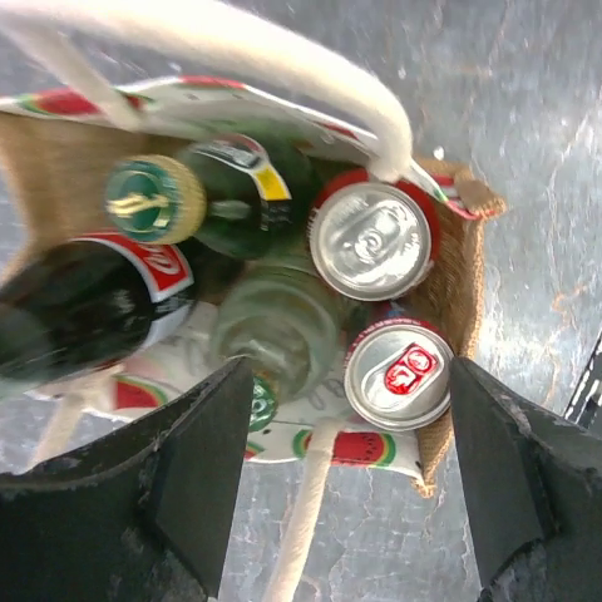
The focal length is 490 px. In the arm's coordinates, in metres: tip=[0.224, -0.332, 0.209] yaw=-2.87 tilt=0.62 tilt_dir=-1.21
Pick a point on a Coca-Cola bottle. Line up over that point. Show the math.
Coca-Cola bottle: pixel (102, 295)
Spot straight below the gripper: (361, 296)
Gap right in the image ≈ -0.093 m
Gap up in the image ≈ 0.012 m
Image right, in the arm's axes = (cos(yaw), sin(yaw)) = (cos(-2.87), sin(-2.87)) = (-0.963, -0.268)
Image up, in the arm's axes = (-sin(yaw), cos(yaw)) = (0.268, -0.963)
Move = gap right · image right + gap up · image up = -0.093 · (-0.963, -0.268) + 0.012 · (0.268, -0.963) = (0.093, 0.013) m
Target = tip + move = (0.224, -0.332) + (0.093, 0.013) = (0.317, -0.319) m
Length of the move = √(0.093² + 0.013²) = 0.094 m
Lined up before the move (within 0.02 m)? 0.094 ≥ 0.02, so no
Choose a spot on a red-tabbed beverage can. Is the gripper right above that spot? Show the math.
Red-tabbed beverage can: pixel (396, 358)
Spot straight below the gripper: (361, 296)
Gap right in the image ≈ 0.016 m
Gap up in the image ≈ -0.023 m
Image right, in the arm's axes = (cos(yaw), sin(yaw)) = (cos(-2.87), sin(-2.87)) = (-0.963, -0.268)
Image up, in the arm's axes = (-sin(yaw), cos(yaw)) = (0.268, -0.963)
Move = gap right · image right + gap up · image up = 0.016 · (-0.963, -0.268) + (-0.023) · (0.268, -0.963) = (-0.022, 0.018) m
Target = tip + move = (0.224, -0.332) + (-0.022, 0.018) = (0.202, -0.314) m
Length of the move = √((-0.022)² + 0.018²) = 0.028 m
Lined up (within 0.02 m)? 0.028 ≥ 0.02, so no
